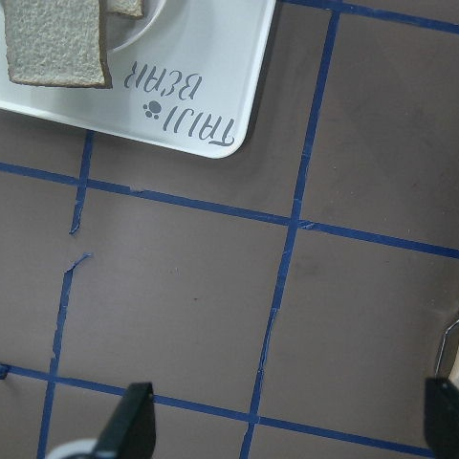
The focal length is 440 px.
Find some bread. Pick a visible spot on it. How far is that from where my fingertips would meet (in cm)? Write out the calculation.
Where the fingertips would meet: at (287, 392), depth ≈ 16.0 cm
Bread: at (54, 40), depth ≈ 43.1 cm
Ahead = object depth - fingertip depth = 43.1 - 16.0 = 27.1 cm
Right of the fingertips ≈ -20.9 cm
Down from the fingertips ≈ -24.2 cm
Straight-line distance = √(ahead² + right² + down²) = √(27.1² + (-20.9)² + (-24.2)²) = 41.9 cm
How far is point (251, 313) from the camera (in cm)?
51.4
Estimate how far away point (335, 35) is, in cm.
48.1
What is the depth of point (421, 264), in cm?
50.2
